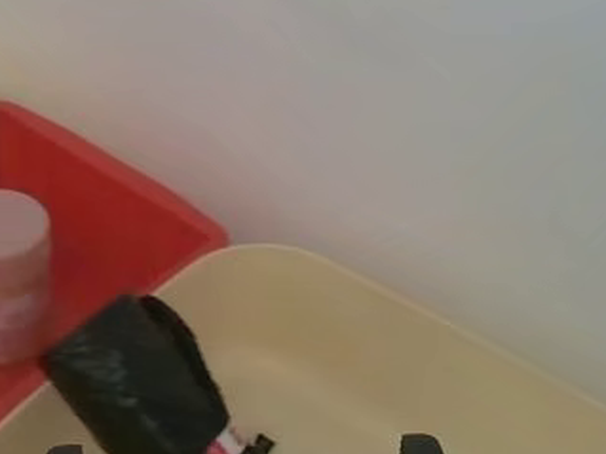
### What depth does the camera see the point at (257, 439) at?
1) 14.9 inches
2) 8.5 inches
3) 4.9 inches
1)

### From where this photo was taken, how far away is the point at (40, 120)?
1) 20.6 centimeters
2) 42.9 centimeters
2)

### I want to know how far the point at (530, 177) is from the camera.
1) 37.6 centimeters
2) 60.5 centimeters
1)

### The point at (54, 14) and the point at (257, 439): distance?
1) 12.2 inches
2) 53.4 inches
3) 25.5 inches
1)

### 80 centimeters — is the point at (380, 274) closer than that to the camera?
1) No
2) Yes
2)

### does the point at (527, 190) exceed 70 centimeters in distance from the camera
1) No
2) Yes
1)

